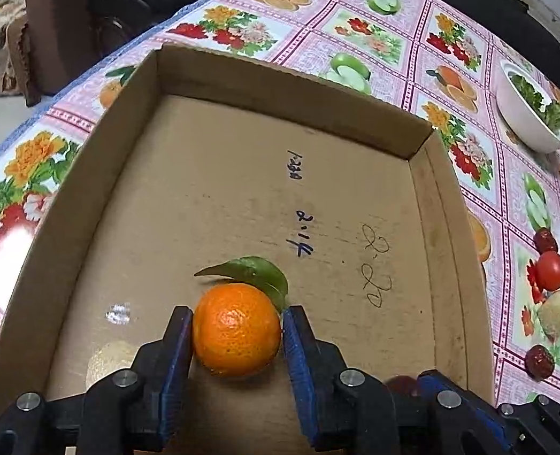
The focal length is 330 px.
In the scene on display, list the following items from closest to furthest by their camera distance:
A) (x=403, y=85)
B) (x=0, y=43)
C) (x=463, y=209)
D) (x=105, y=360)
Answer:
(x=105, y=360) → (x=463, y=209) → (x=403, y=85) → (x=0, y=43)

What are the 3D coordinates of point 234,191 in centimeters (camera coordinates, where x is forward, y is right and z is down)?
(17.8, -2.5, -2.0)

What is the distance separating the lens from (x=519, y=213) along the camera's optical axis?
26.1cm

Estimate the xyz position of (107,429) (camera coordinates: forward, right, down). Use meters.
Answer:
(0.054, -0.035, 0.044)

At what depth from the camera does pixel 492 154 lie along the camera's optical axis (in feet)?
0.954

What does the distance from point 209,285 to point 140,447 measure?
0.090 meters

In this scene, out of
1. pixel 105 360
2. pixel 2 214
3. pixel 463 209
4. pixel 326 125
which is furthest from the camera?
pixel 326 125

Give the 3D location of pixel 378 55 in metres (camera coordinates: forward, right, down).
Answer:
(0.323, 0.115, -0.190)

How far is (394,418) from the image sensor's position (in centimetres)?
6.4

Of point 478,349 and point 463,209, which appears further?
point 463,209

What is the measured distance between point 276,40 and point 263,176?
180 millimetres

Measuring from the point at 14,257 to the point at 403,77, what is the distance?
37.1cm

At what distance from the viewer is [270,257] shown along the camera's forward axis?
16.3cm

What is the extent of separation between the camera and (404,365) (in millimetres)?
153

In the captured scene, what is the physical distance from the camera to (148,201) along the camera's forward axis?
0.161 meters

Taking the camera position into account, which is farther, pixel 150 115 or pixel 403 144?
pixel 403 144

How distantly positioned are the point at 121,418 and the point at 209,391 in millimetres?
69

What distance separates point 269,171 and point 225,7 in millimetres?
240

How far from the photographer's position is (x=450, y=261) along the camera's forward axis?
180 mm

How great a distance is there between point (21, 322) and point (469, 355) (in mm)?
205

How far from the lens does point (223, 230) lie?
164 mm

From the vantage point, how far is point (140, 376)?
0.243ft

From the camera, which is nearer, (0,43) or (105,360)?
(105,360)
